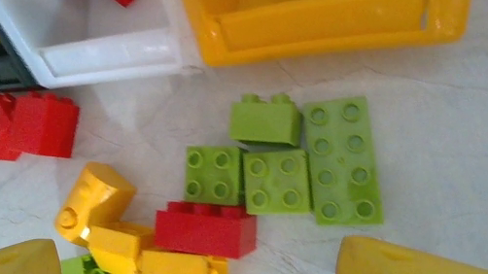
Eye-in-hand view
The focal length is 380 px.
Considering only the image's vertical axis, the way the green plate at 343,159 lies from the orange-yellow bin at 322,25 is down.
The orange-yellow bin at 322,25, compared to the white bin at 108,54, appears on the right side in the image.
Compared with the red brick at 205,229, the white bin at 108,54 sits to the left in the photo.
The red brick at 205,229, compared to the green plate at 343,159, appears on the left side in the image.
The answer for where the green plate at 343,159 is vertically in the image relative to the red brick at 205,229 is up.
